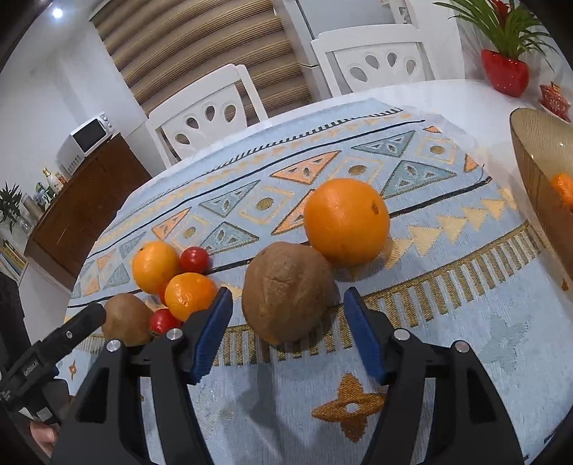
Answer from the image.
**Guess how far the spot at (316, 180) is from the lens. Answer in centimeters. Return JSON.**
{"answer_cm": 21.9}

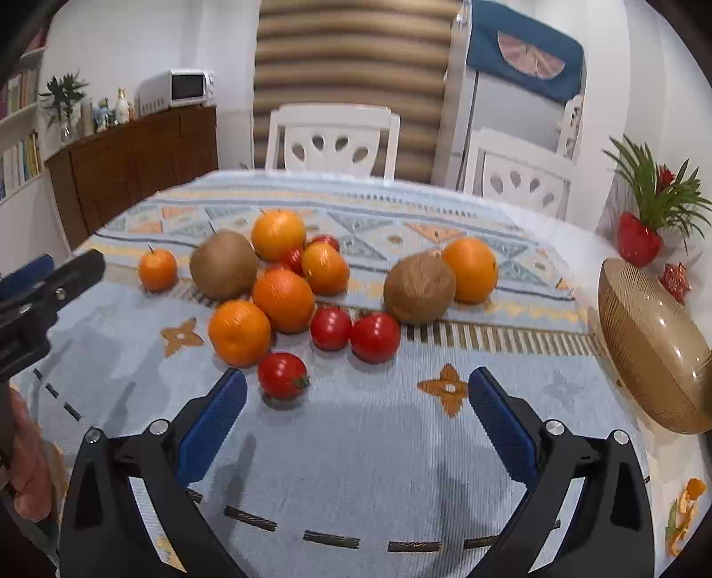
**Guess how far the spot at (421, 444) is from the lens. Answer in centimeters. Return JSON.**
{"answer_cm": 13.7}

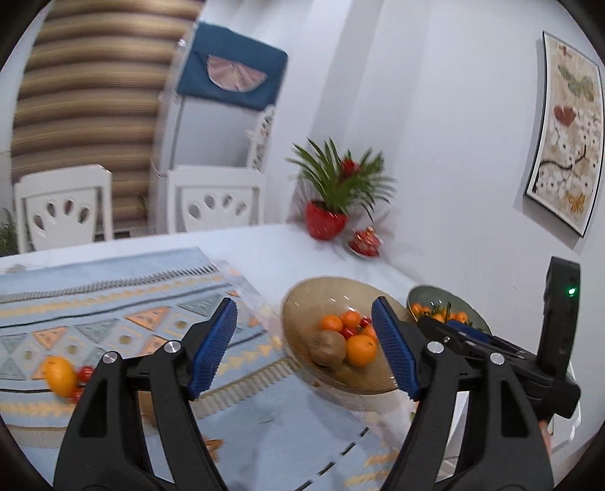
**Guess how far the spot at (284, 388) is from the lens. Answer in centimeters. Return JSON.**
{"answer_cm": 28.1}

